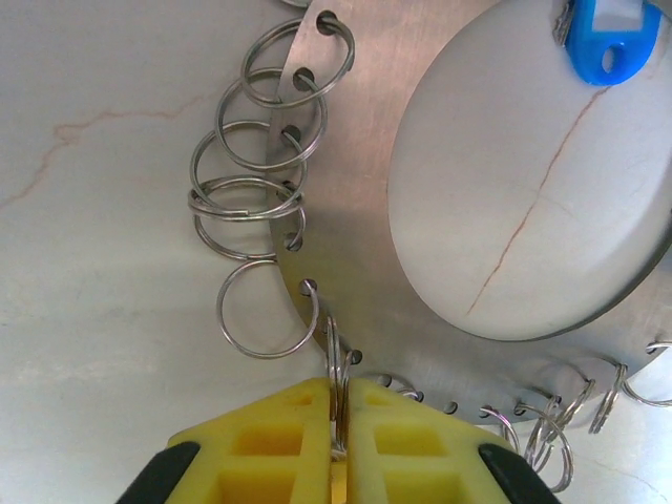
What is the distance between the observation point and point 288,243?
9.3cm

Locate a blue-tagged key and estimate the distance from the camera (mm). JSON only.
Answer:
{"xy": [609, 42], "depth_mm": 94}

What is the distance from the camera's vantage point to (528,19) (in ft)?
0.304

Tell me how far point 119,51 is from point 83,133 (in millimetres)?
18

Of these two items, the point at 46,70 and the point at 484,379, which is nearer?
the point at 46,70

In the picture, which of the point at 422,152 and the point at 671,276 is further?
the point at 671,276

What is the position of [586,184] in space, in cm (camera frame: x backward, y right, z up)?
(-10.7, 6.6, 1.8)

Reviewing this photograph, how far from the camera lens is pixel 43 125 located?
0.080 meters

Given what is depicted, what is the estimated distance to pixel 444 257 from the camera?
10.5 centimetres

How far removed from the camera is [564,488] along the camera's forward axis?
0.133m

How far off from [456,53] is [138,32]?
66 mm

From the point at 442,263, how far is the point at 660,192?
0.066m

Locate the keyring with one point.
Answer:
(314, 101)

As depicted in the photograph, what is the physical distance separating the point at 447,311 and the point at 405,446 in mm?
45

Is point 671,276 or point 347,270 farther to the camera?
point 671,276

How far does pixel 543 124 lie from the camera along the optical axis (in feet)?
0.329

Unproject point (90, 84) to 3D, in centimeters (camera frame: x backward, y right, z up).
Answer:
(-8.0, -4.8, 3.3)

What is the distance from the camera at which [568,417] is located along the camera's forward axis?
125mm

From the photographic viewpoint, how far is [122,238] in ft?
0.291
